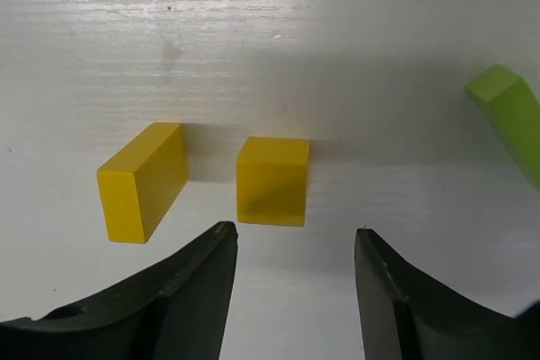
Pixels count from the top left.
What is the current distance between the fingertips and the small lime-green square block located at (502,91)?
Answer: My estimate: 82 millimetres.
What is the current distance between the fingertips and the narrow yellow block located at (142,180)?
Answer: My estimate: 51 millimetres.
